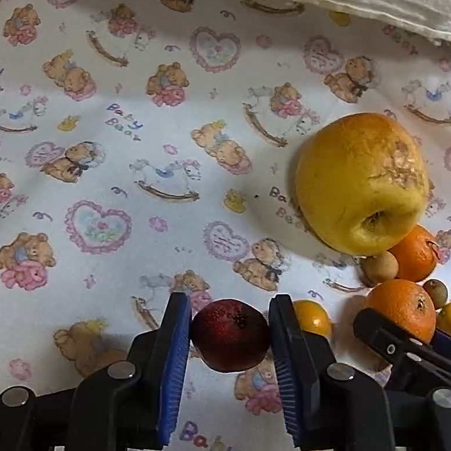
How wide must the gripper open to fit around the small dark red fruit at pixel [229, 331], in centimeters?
It's about 2.4 cm across.
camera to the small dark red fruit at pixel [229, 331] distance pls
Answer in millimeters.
109 mm.
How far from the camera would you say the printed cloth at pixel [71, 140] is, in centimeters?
I'd estimate 21.7 cm.
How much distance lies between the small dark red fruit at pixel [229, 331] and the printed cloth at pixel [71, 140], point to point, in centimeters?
Close to 17.1 cm.
